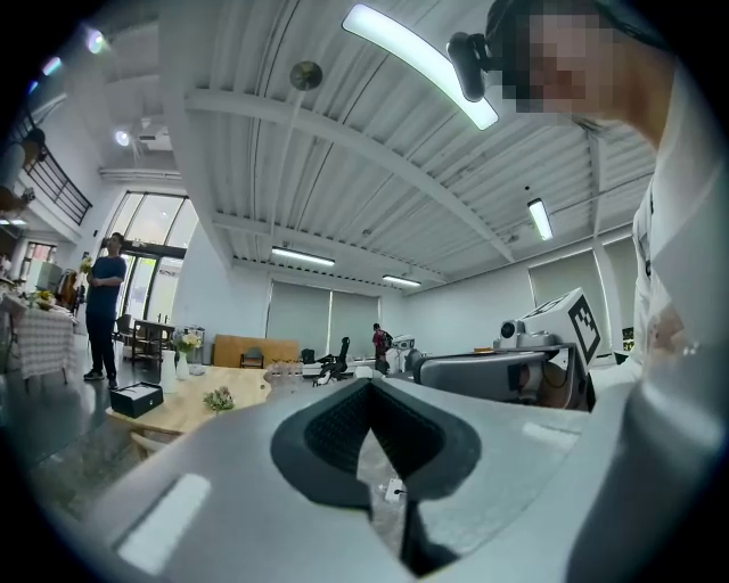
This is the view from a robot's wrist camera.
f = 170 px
**Distance between the surface at 409,167 and the surface at 292,361 please
(in feet)**
approx. 14.9 feet

**Could you estimate how far the surface at 409,167 is from the camera in feet?**
approx. 5.1 feet

**Estimate the camera's range to the surface at 292,361. (in feet)**
approx. 13.0 feet

**Identify whichever of the surface at 436,207 and the surface at 448,195 lies farther from the camera.**
the surface at 436,207

**What is the depth value of the surface at 303,148 in feet?**
approx. 4.5 feet

**Could you figure out which of the surface at 481,171 and the surface at 441,212 is farther away?**
the surface at 441,212

**How much distance lies between the surface at 436,207 and the surface at 481,171, point to point in feet?**
approx. 2.6 feet

**Measure how far the surface at 448,195 and the surface at 441,212 are from each other. (in feet)**
approx. 1.5 feet

